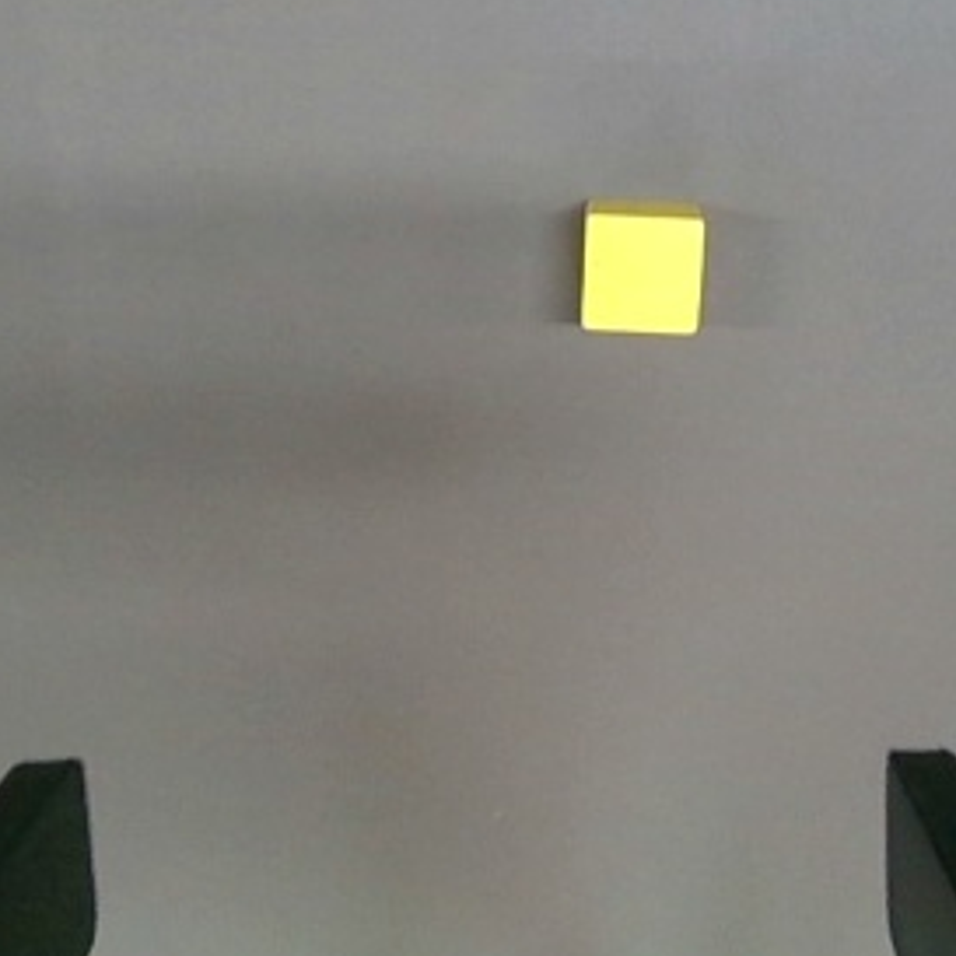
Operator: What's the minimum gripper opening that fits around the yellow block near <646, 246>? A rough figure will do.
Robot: Approx. 0.05 m.
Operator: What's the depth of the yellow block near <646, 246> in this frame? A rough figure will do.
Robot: Approx. 0.56 m.
